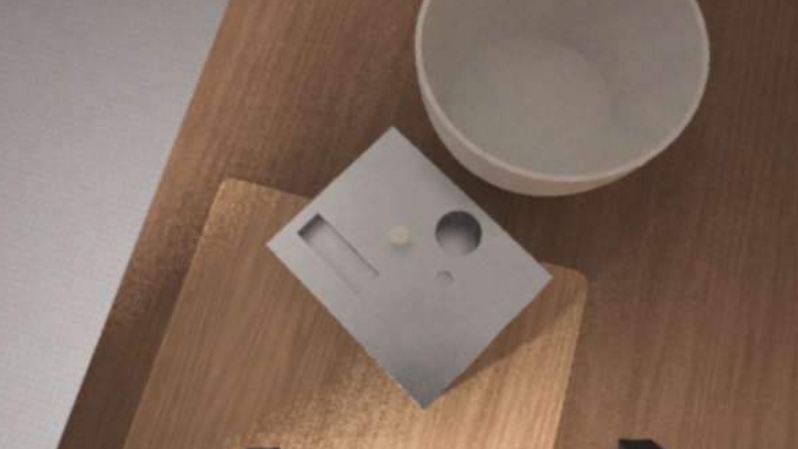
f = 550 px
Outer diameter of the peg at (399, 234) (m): 0.012
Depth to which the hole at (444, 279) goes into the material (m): 0.005
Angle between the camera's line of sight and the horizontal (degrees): 76
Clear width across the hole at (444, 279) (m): 0.010
